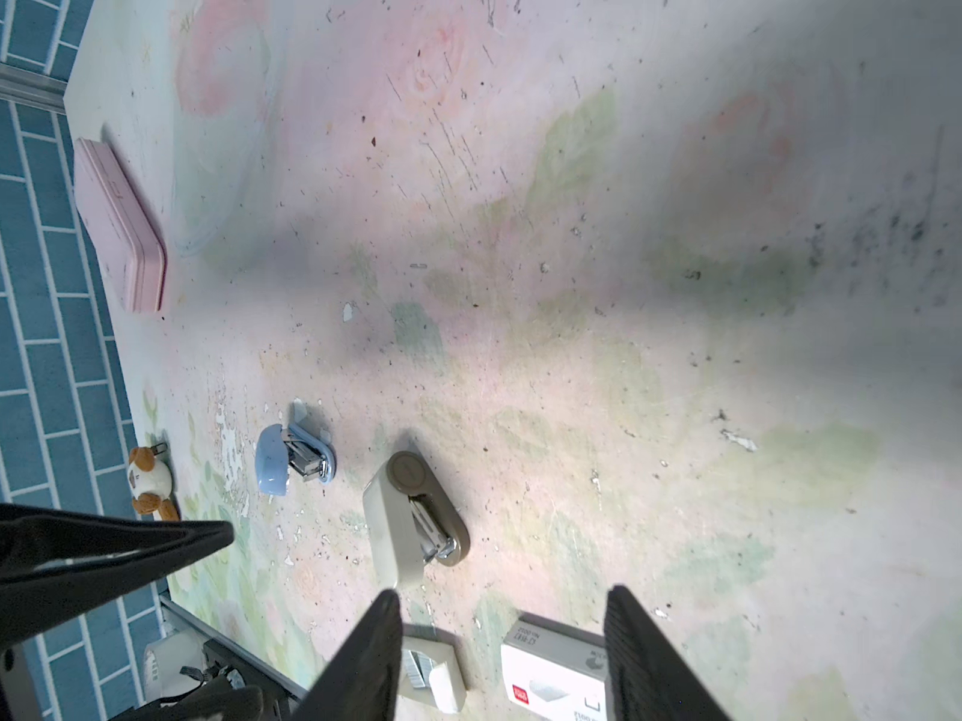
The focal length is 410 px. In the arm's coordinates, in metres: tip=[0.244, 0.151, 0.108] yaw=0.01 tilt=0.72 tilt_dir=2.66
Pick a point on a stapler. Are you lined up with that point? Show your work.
Stapler: pixel (417, 532)
Where the gripper would land if lowered vertically: (633, 476)
Gap right in the picture ≈ -0.107 m
Gap up in the picture ≈ -0.048 m
Picture right, in the arm's axes = (cos(yaw), sin(yaw)) = (cos(0.01), sin(0.01)) = (1.000, 0.010)
Picture up, in the arm's axes = (-sin(yaw), cos(yaw)) = (-0.010, 1.000)
Move = gap right × picture right + gap up × picture up = -0.107 × (1.000, 0.010) + (-0.048) × (-0.010, 1.000) = (-0.107, -0.049) m
Goal = tip + move = (0.244, 0.151) + (-0.107, -0.049) = (0.137, 0.102) m
Distance to move = √((-0.107)² + (-0.049)²) = 0.118 m
Lined up (within 0.02 m)? 0.118 ≥ 0.02, so no
